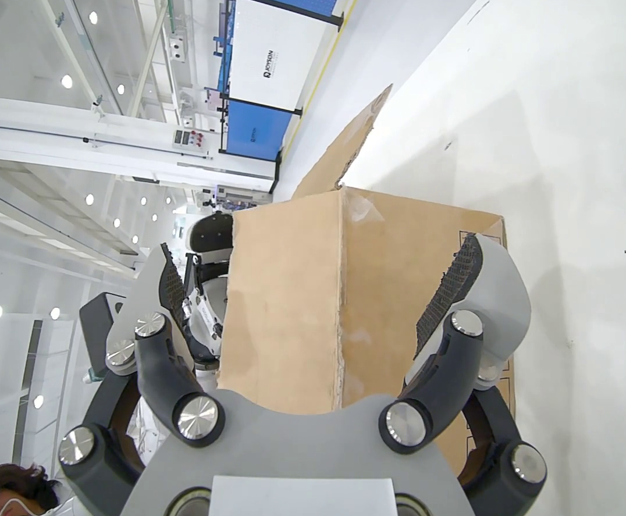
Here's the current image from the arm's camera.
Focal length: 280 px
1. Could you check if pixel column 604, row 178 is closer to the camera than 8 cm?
no
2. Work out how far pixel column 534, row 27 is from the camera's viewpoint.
Close to 20.4 cm.
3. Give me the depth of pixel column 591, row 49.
Roughly 16.5 cm from the viewpoint.
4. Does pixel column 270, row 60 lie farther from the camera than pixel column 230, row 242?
yes
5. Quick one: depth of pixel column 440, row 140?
31.8 cm.
